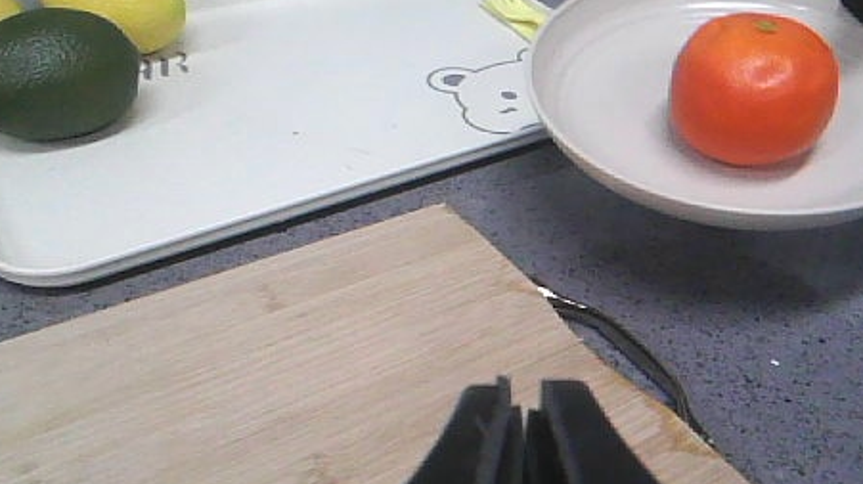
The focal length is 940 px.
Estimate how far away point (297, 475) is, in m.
0.310
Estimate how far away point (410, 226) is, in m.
0.425
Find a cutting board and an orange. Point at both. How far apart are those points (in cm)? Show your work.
Cutting board: at (136, 471), depth ~ 30.8 cm
Orange: at (754, 77), depth ~ 39.6 cm
Offset in the image plane ~ 26.5 cm
Depth offset = 39.6 - 30.8 = 8.8 cm
Total distance = sqrt(offset in the image plane**2 + depth offset**2) = sqrt(26.5**2 + 8.8**2) = 27.9 cm
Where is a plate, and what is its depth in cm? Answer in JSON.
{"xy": [605, 50], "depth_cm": 47.4}
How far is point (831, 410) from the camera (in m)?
0.366
